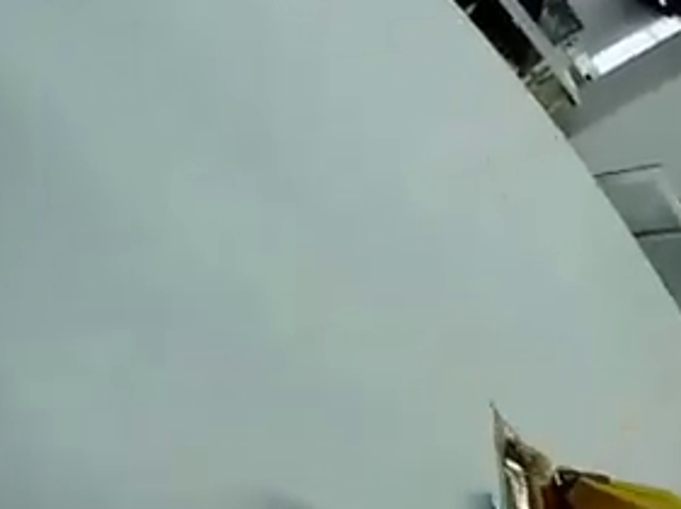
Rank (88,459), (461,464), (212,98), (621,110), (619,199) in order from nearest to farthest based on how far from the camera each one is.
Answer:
1. (88,459)
2. (461,464)
3. (212,98)
4. (619,199)
5. (621,110)

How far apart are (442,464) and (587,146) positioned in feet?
9.231

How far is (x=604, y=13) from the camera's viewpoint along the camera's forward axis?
4632mm

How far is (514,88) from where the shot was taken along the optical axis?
0.856m

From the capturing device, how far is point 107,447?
0.127 metres

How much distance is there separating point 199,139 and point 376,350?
125mm

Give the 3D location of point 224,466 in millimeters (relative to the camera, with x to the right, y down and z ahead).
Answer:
(-39, 63, 147)

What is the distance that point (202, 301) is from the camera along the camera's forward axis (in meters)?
0.178

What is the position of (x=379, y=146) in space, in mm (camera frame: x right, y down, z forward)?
(24, -72, 339)

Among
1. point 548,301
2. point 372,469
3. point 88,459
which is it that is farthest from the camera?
point 548,301

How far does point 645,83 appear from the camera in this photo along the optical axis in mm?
2373

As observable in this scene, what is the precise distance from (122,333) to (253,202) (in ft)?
0.303

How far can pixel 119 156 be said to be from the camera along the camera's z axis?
0.605 ft

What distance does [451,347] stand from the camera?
0.887 feet

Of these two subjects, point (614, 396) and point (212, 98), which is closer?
point (212, 98)

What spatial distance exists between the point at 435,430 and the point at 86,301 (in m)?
0.160

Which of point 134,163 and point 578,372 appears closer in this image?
point 134,163

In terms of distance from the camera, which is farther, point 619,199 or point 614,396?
point 619,199

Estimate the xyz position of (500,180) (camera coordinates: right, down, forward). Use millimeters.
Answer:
(156, -76, 491)

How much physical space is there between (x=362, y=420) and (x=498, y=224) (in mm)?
272

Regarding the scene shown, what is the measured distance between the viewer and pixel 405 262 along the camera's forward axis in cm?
28.4

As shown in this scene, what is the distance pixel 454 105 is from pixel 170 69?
35.7 centimetres

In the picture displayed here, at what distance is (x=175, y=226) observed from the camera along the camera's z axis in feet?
0.617
